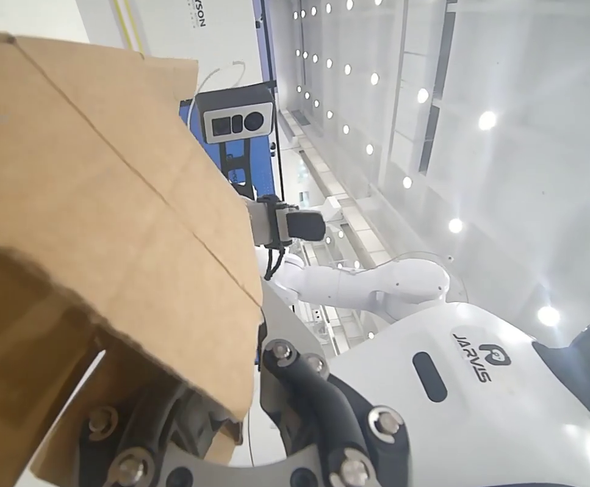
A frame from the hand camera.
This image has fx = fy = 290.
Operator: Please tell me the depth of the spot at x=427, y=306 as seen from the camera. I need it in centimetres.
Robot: Maybe 54.6 centimetres.
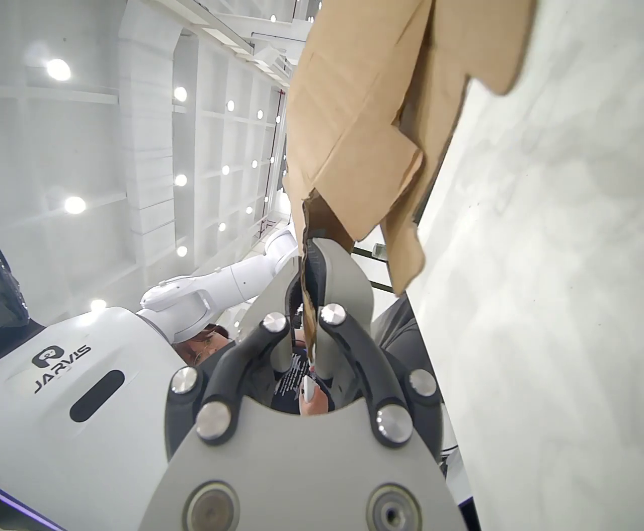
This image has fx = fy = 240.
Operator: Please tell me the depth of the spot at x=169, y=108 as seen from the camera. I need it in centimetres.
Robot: Maybe 366.5 centimetres.
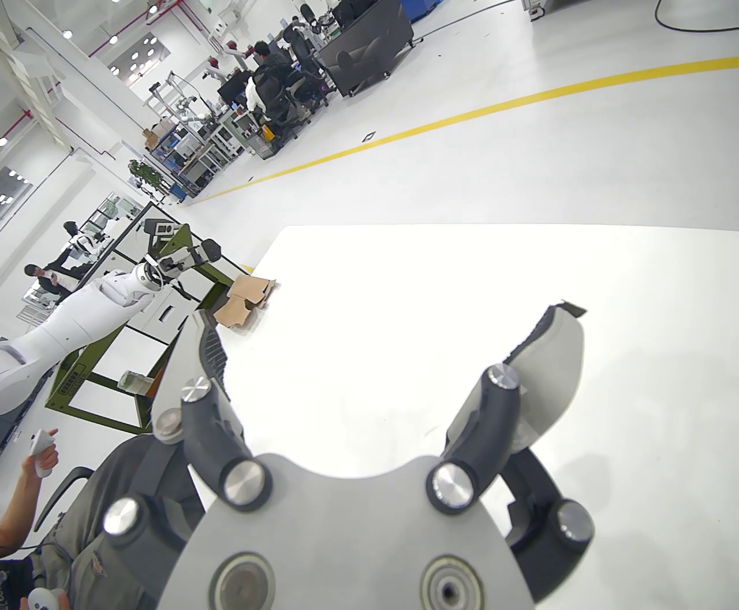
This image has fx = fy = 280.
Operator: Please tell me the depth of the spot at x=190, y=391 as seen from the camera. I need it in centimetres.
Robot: Maybe 7.6 centimetres.
